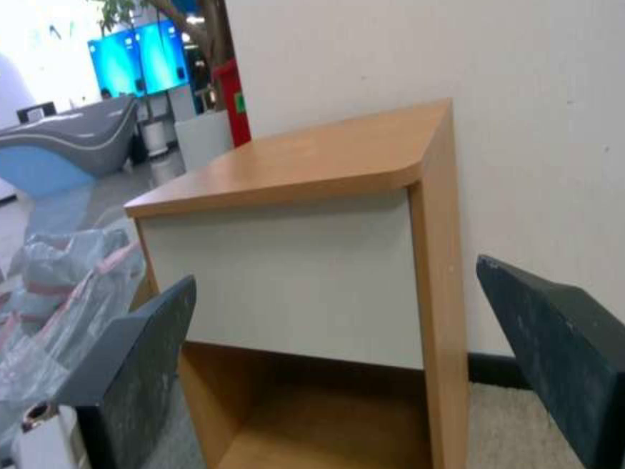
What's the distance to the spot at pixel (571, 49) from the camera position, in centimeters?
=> 52.9 cm
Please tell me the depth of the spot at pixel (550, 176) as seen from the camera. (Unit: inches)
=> 23.1 in
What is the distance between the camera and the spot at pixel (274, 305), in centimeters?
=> 42.7 cm
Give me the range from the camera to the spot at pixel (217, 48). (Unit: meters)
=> 1.209 m
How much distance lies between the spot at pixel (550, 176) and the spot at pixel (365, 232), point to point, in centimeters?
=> 43.1 cm
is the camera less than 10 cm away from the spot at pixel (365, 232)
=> No
